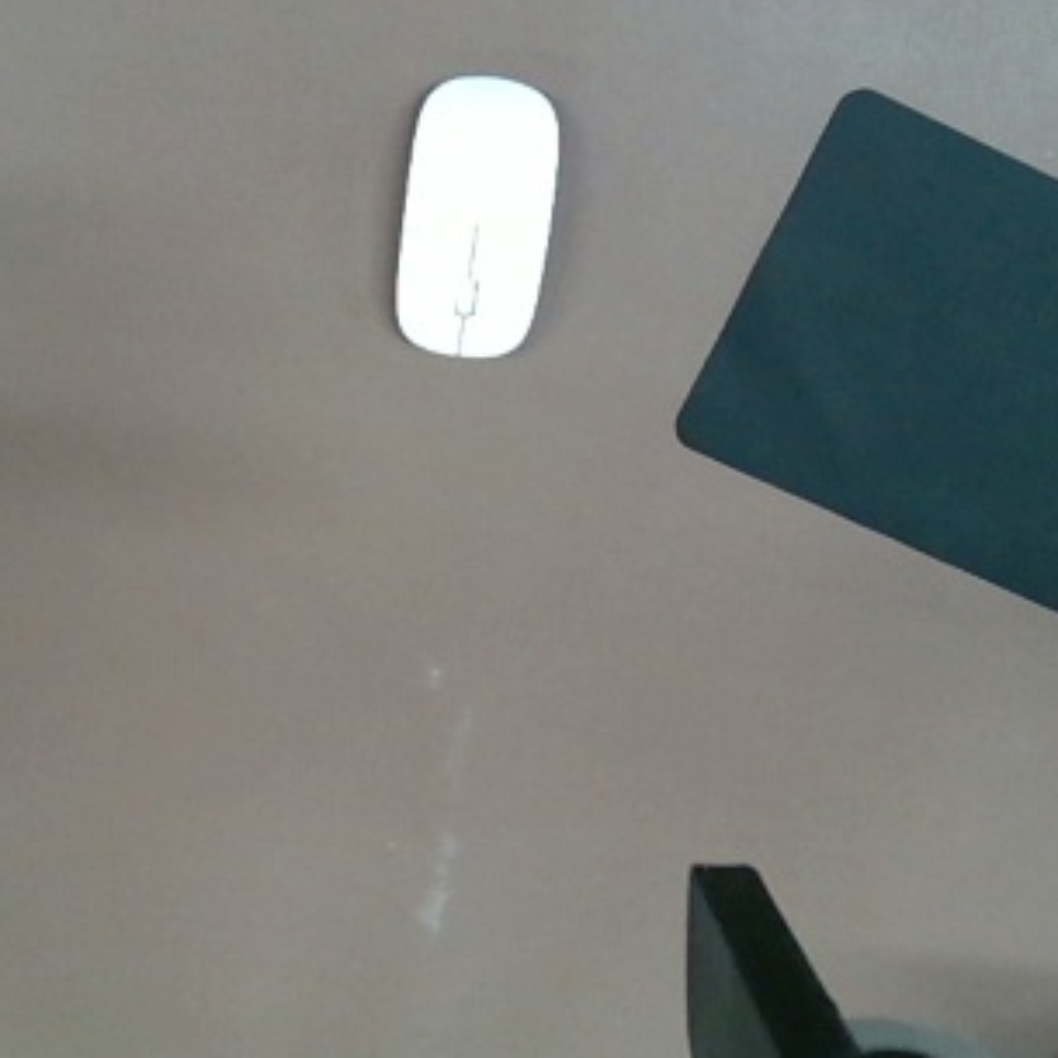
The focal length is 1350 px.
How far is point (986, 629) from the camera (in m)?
0.591
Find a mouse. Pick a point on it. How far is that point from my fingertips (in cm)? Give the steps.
Where the fingertips would meet: pixel (297, 894), depth ≈ 16.4 cm
Mouse: pixel (483, 147), depth ≈ 53.0 cm
Forward = object depth − fingertip depth = 53.0 − 16.4 = 36.6 cm
Right of the fingertips ≈ 5.0 cm
Down from the fingertips ≈ -15.6 cm
Total distance = √(forward² + right² + down²) = √(36.6² + 5.0² + (-15.6)²) = 40.1 cm
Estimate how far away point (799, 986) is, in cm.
12.1
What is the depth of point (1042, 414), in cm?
56.7
